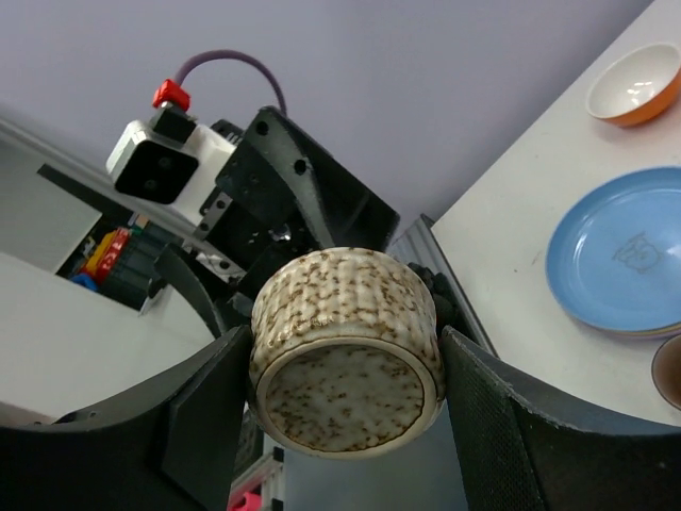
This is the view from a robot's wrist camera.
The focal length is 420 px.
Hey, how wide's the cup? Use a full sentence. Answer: In reality, the cup is 5.8 cm wide.
